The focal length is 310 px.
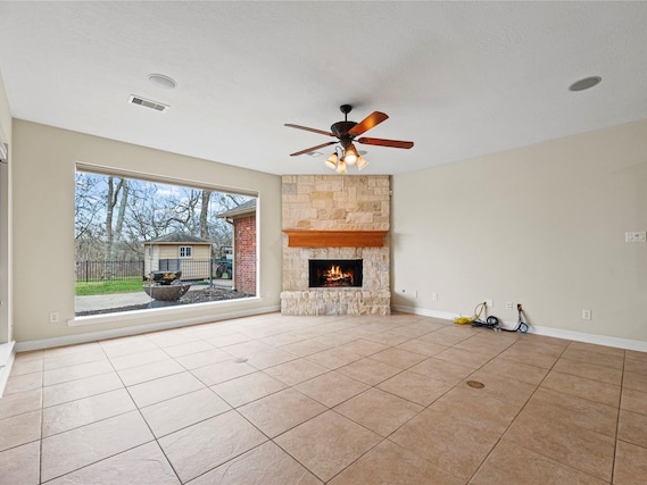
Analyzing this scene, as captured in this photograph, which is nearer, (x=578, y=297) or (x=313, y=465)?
(x=313, y=465)

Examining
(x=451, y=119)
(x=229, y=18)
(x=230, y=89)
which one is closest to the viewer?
(x=229, y=18)

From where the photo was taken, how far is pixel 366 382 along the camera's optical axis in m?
2.84

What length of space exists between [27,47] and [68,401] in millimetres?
2778

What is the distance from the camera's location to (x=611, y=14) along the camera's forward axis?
1.95m

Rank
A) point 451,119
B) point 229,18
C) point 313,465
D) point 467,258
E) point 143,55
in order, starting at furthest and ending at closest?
point 467,258 → point 451,119 → point 143,55 → point 229,18 → point 313,465

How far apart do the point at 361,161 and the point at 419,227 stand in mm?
2961

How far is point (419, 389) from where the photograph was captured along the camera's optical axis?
2683mm

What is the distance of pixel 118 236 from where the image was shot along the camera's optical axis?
15.7 ft

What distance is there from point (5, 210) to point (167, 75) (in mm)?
2447

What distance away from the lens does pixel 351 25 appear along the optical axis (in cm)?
211

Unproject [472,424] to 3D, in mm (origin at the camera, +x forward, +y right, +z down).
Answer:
(2138, 1055, 1283)

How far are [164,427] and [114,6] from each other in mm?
2789

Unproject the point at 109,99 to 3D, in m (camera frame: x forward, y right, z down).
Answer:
(3.21, -2.16, -1.45)

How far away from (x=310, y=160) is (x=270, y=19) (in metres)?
3.08

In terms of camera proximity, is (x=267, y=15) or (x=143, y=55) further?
(x=143, y=55)

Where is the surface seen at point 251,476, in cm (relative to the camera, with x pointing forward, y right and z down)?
(169, -38, 127)

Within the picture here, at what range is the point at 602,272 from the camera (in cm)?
381

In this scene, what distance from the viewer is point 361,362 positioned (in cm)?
331

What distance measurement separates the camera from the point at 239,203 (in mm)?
6085

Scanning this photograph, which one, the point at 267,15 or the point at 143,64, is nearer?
the point at 267,15

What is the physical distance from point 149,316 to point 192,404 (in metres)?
2.70

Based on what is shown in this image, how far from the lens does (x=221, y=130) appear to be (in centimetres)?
396
